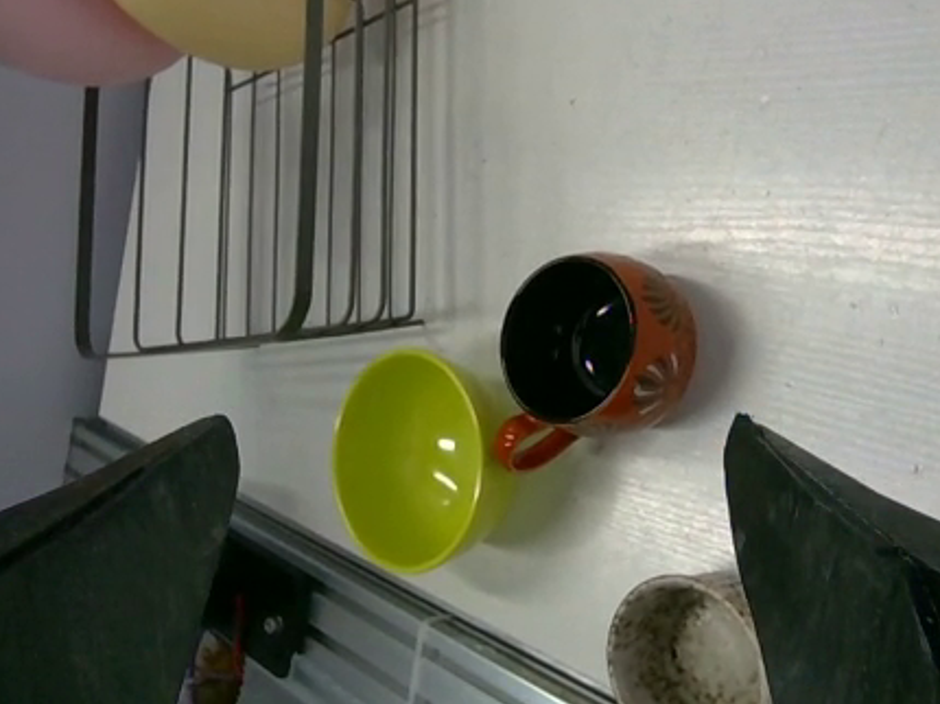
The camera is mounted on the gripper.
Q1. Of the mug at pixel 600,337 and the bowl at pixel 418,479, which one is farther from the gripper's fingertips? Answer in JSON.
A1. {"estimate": "bowl"}

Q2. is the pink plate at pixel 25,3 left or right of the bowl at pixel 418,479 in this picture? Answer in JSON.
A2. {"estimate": "left"}

